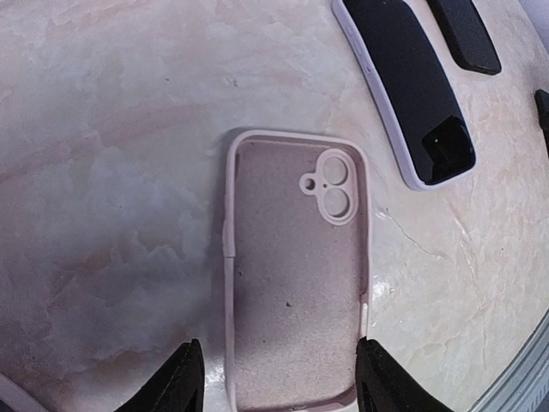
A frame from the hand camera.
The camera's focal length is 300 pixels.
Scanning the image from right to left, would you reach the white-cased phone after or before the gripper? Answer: before
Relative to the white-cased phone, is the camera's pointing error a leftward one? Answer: yes
